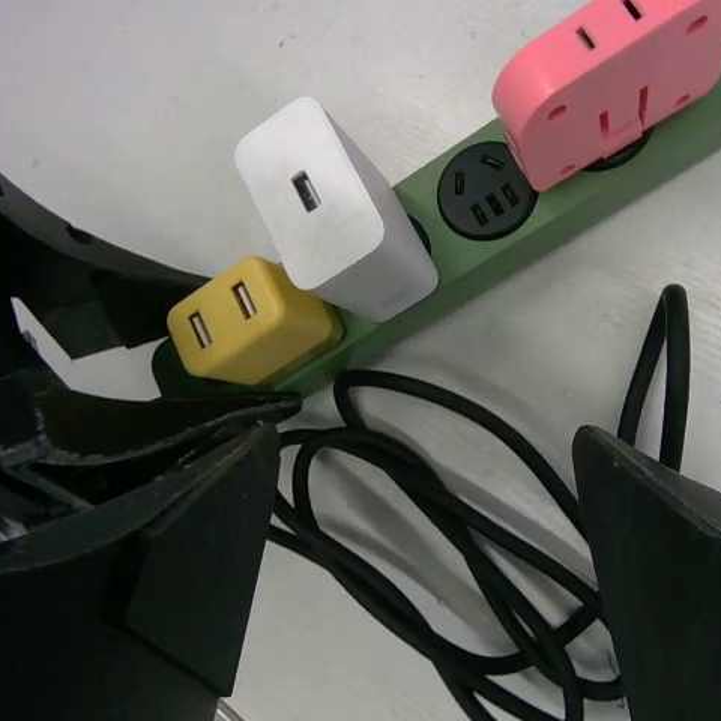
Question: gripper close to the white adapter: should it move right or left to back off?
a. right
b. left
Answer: a

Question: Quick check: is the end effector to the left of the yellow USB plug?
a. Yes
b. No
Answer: b

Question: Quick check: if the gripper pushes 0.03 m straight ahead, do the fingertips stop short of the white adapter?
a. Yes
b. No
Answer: a

